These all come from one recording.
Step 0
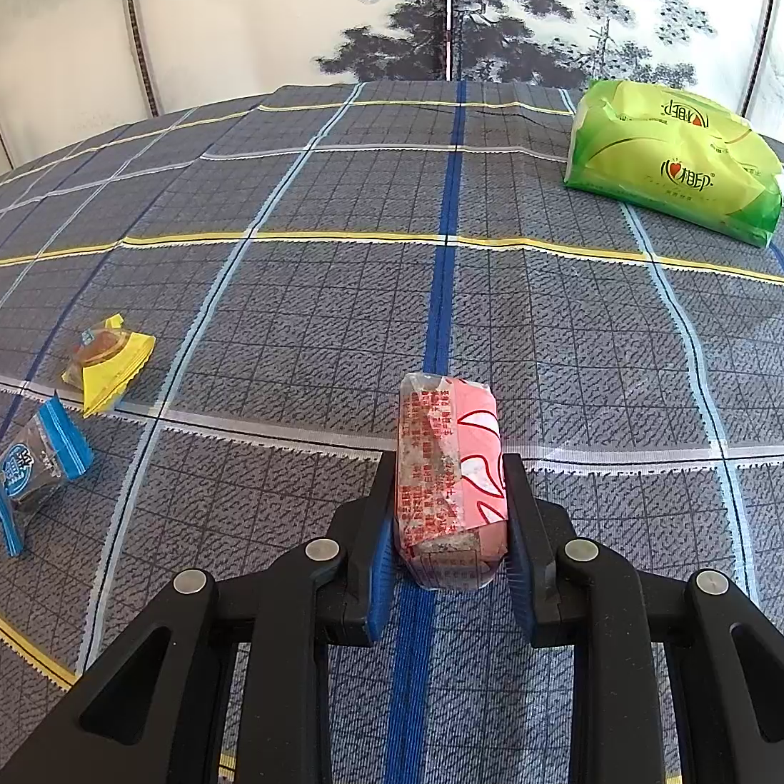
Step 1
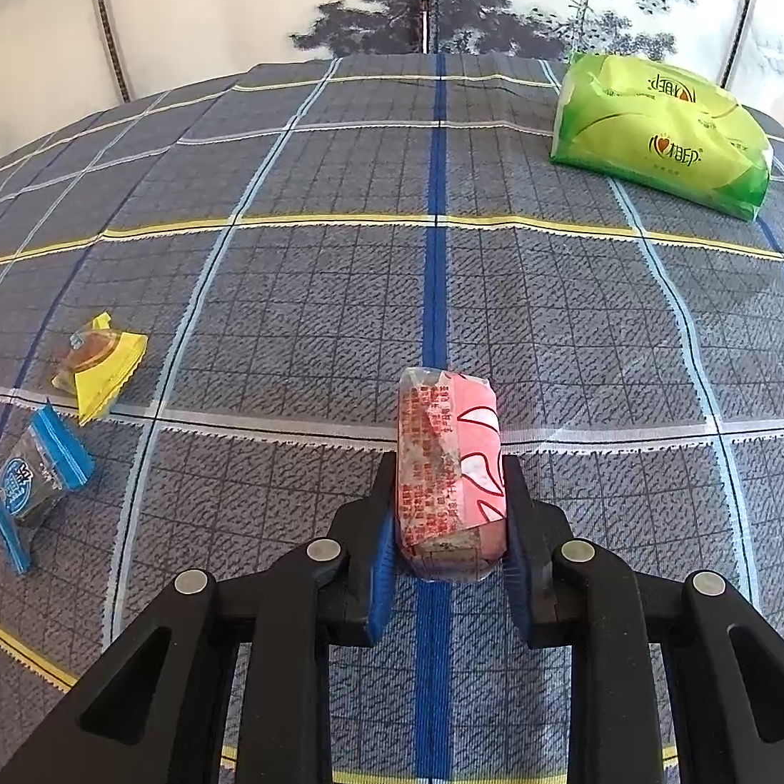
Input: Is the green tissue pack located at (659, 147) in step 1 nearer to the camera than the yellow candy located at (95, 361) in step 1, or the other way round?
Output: the yellow candy
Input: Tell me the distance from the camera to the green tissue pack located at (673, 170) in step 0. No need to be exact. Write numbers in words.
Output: twenty centimetres
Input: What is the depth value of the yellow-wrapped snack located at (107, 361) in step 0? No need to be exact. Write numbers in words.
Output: thirteen centimetres
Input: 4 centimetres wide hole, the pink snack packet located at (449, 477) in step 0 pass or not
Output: yes
